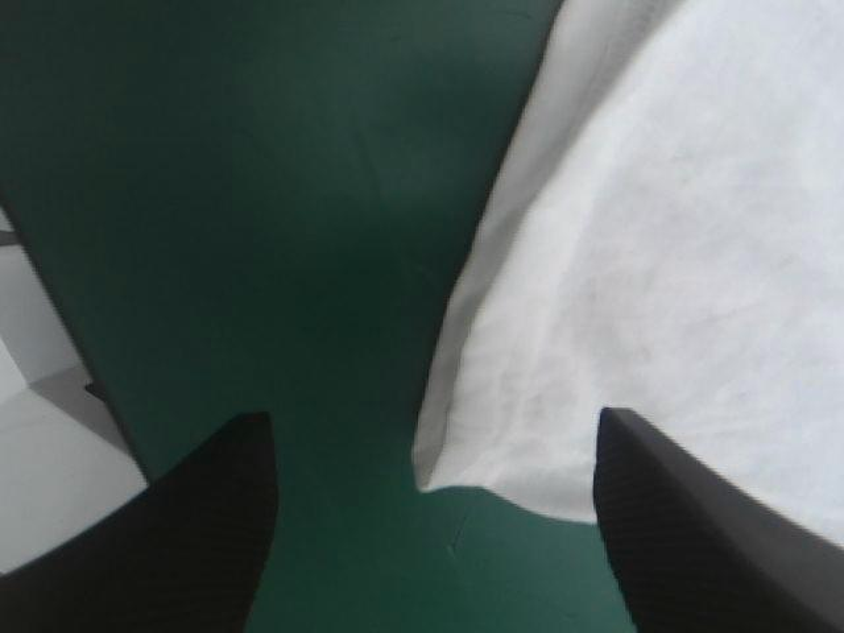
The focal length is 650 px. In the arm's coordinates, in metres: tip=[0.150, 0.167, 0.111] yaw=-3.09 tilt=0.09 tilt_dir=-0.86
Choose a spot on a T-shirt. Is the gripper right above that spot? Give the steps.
T-shirt: at (661, 264)
Going straight down, the gripper lands at: (434, 381)
Gap right in the picture ~ 0.049 m
Gap up in the picture ~ 0.031 m
Picture right, in the arm's axes = (cos(yaw), sin(yaw)) = (cos(-3.09), sin(-3.09)) = (-0.999, -0.052)
Picture up, in the arm's axes = (-sin(yaw), cos(yaw)) = (0.052, -0.999)
Move = gap right * picture right + gap up * picture up = 0.049 * (-0.999, -0.052) + 0.031 * (0.052, -0.999) = (-0.047, -0.034) m
Goal = tip + move = (0.150, 0.167) + (-0.047, -0.034) = (0.103, 0.133) m
Distance to move = sqrt((-0.047)**2 + (-0.034)**2) = 0.058 m
Lined up (within 0.02 m)? 0.058 >= 0.02, so no
